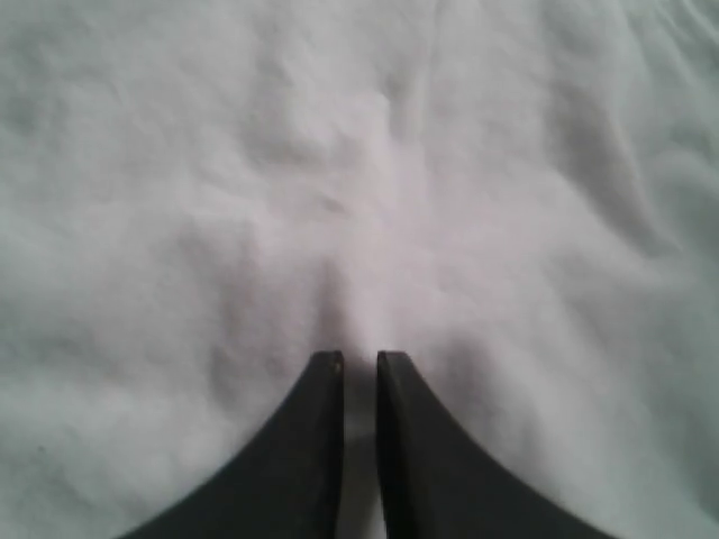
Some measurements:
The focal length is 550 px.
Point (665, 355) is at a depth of 17 cm.
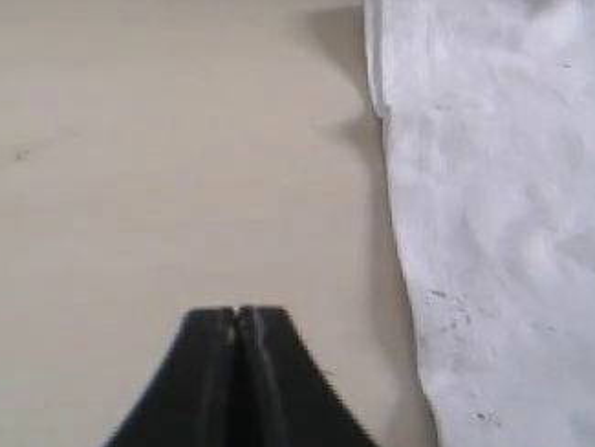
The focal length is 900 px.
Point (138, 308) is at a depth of 30 cm.
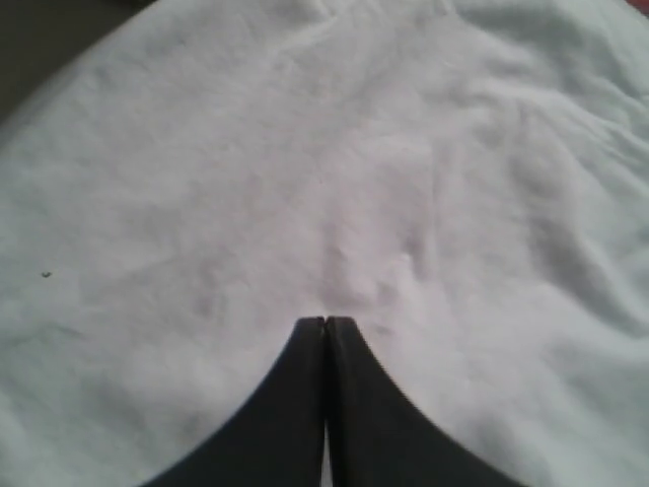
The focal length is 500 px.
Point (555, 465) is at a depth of 19 cm.
